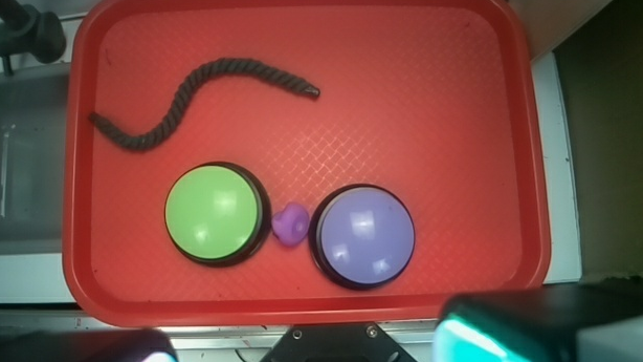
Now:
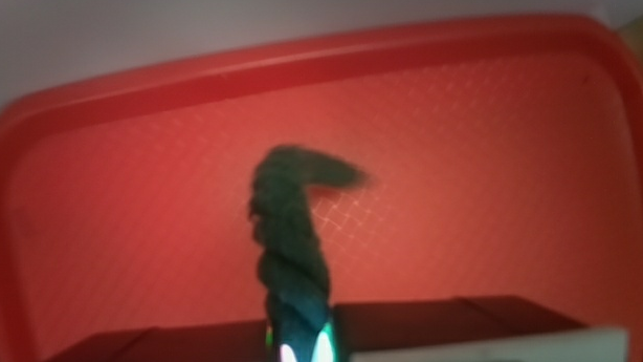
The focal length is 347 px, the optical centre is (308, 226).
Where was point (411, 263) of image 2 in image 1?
[356, 117]
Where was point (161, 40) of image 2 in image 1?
out of view
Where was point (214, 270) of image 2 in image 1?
[232, 94]
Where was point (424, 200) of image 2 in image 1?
[372, 81]
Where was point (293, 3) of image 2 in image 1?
out of view
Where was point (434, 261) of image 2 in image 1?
[371, 120]
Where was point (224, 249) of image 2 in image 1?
[241, 84]
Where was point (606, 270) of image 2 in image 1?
[502, 157]
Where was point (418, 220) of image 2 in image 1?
[365, 92]
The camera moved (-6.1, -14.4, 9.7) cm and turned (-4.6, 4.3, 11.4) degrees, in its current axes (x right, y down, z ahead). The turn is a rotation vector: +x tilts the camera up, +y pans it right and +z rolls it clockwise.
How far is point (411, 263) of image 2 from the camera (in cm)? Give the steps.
Match in image 1: (356, 117)
Lens distortion: small
Without the rotation = (356, 117) rotated by (4.6, -4.3, -11.4) degrees = (305, 81)
Disparity in y = 81 − 263 = -182 px
Pixels from centre = 81 − 226 = -145 px
Depth = (focal length × move down − pixels from centre × move ahead) / disparity = (347 × (-14.4) − (-145) × 9.7) / (-182) = (-4996.8 − (-1406.5)) / (-182) = -3590.3 / (-182) = 19.7 cm
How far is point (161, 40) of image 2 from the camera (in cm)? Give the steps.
Match in image 1: out of view, so can't triangulate
Estimated depth ≈ 18.1 cm
